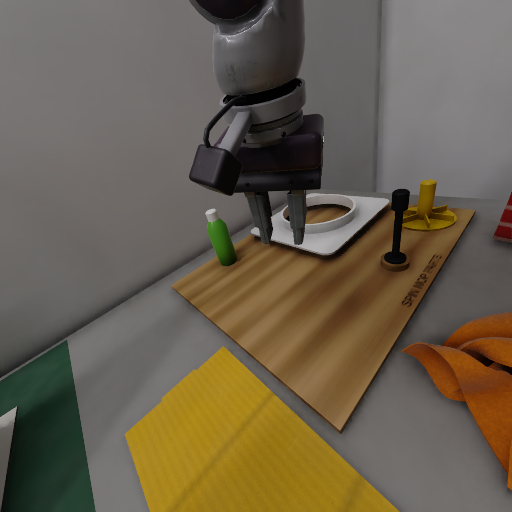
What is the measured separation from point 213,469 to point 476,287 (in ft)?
1.24

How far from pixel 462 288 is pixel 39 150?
0.64 m

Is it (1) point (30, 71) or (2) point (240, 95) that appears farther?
(1) point (30, 71)

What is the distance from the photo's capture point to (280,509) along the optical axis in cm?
18.1

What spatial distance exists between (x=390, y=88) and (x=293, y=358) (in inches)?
43.91

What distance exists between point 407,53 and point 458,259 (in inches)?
35.21

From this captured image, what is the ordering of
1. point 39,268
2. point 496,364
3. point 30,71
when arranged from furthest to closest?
1. point 39,268
2. point 30,71
3. point 496,364

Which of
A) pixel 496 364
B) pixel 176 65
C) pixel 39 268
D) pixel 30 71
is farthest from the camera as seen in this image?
pixel 176 65

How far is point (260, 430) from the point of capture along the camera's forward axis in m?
0.23

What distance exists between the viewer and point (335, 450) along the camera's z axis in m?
0.20

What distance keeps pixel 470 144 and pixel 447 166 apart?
9.4cm

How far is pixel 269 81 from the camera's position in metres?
0.15

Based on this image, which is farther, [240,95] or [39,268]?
[39,268]

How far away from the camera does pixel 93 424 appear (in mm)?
278

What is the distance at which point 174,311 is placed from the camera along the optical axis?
16.44 inches

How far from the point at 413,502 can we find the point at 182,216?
0.53 metres

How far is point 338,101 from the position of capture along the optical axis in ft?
2.58

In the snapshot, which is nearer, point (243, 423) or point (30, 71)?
point (243, 423)

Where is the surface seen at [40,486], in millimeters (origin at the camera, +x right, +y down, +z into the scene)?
(-219, 235, 236)

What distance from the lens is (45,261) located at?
0.39 meters

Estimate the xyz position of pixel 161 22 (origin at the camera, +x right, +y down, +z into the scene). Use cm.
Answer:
(-16.7, -41.2, 41.0)

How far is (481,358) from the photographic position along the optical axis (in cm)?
22.0

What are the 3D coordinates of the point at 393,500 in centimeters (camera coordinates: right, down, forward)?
(10.2, 18.2, 17.3)
